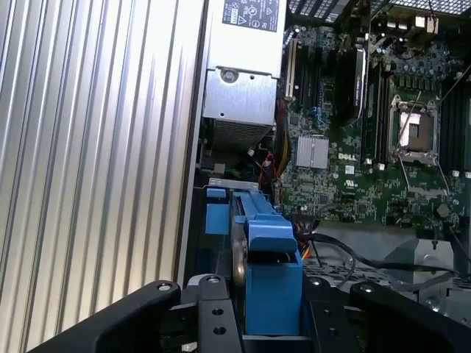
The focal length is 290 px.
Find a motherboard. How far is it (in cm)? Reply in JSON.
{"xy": [350, 176], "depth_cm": 41.5}
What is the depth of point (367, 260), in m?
0.395
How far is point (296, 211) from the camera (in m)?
0.403
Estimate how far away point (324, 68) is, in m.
0.419
